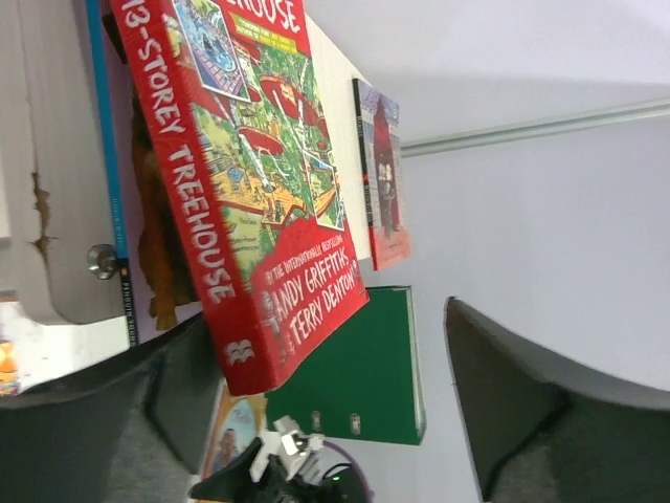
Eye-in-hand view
The depth at the surface at column 38, row 415 is 5.2 cm.
Weighing the surface at column 75, row 365 against the blue book at column 105, row 136 for camera distance, the nearer is the blue book at column 105, row 136.
Taking depth into account, the surface at column 436, row 310 and the blue book at column 105, row 136 are 85.0 cm apart.
Behind the surface at column 15, row 224, at a greater camera distance, sits the surface at column 470, row 33, by 35.8 cm.
The surface at column 489, row 187 and the surface at column 15, row 224 sit about 86.1 cm from each other.
The surface at column 436, row 310 lies at roughly 91.9 cm from the camera.
The depth at the surface at column 632, row 171 is 76.5 cm.
